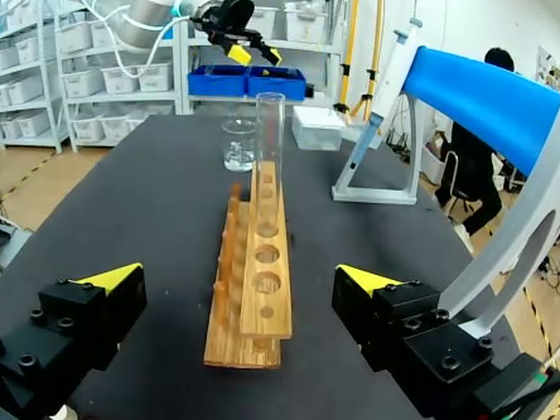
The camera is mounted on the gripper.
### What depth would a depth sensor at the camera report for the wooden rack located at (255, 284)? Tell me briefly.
The wooden rack located at (255, 284) has a depth from the camera of 19.7 centimeters.

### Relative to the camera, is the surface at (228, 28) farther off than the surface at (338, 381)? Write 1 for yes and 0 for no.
1

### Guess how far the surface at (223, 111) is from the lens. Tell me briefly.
From the viewpoint of this photo, the surface at (223, 111) is 203.2 centimeters away.

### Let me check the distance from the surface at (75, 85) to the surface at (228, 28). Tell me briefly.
The straight-line distance between the surface at (75, 85) and the surface at (228, 28) is 205.8 centimeters.

